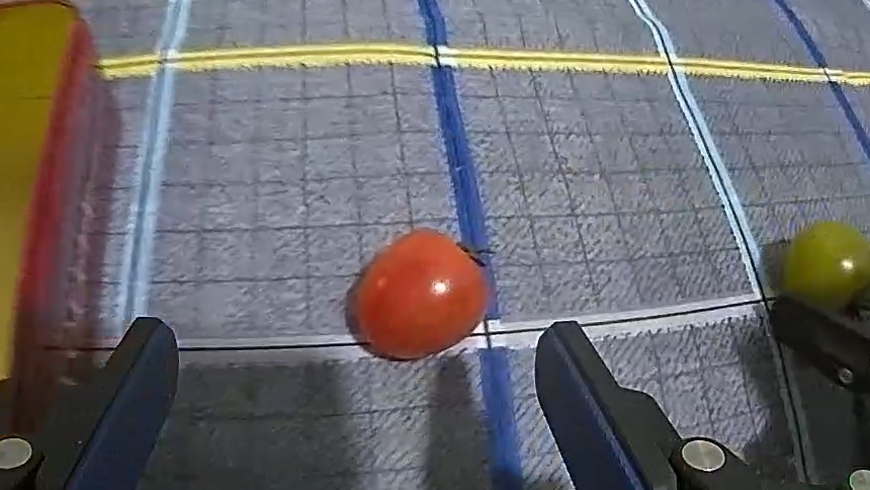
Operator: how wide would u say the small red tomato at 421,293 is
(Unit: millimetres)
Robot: about 35 millimetres
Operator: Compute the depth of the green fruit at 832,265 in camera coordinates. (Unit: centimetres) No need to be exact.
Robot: about 15 centimetres
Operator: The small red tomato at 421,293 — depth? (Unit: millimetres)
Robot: about 149 millimetres
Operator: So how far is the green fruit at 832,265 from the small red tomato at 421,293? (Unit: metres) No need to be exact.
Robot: about 0.13 metres
